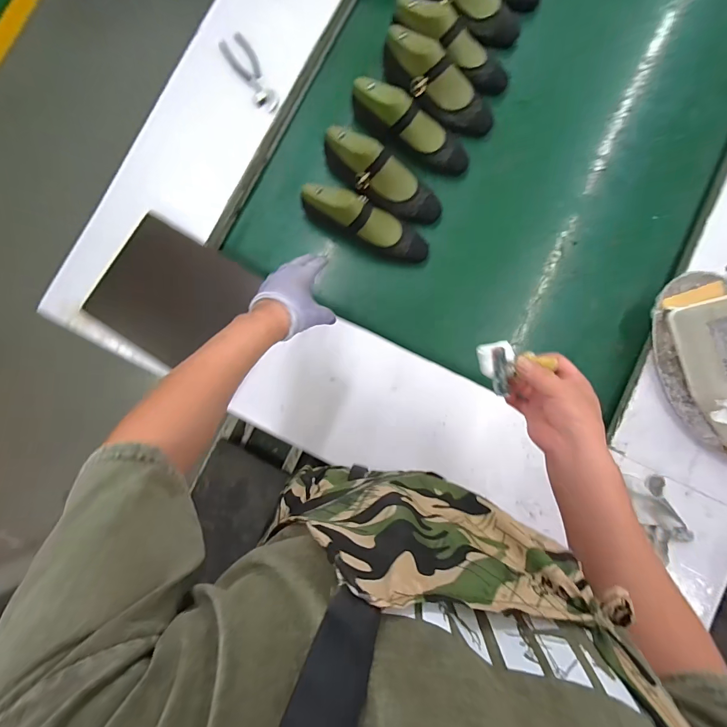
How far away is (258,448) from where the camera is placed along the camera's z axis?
4.047 feet

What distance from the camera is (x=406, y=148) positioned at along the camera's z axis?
751 millimetres

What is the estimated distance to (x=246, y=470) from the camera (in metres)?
1.15

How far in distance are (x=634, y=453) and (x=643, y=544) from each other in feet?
1.09

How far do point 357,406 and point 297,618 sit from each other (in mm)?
489

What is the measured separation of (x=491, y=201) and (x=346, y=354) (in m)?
0.45

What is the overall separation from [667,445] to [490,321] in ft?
1.25

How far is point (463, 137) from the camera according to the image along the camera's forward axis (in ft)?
2.55

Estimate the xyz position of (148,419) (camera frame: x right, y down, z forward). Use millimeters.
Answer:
(-209, 55, 359)

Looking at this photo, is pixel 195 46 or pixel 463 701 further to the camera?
pixel 195 46

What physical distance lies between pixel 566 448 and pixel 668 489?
0.40 meters

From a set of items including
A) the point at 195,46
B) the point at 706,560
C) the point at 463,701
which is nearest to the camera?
the point at 463,701

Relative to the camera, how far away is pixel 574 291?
2.463 ft

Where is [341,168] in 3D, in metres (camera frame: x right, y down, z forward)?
(-0.046, -0.414, 0.785)

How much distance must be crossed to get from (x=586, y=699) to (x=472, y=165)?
0.83 m

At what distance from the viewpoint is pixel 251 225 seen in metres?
0.79

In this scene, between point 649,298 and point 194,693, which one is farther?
point 649,298

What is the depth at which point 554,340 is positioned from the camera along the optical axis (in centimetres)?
73.5

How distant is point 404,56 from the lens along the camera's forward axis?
731 millimetres

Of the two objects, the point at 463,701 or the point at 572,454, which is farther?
the point at 572,454

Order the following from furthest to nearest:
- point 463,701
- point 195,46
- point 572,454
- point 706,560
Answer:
point 195,46
point 706,560
point 572,454
point 463,701

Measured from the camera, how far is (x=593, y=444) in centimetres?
38.3

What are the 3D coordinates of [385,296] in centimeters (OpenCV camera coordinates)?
(4.6, -14.2, 78.3)
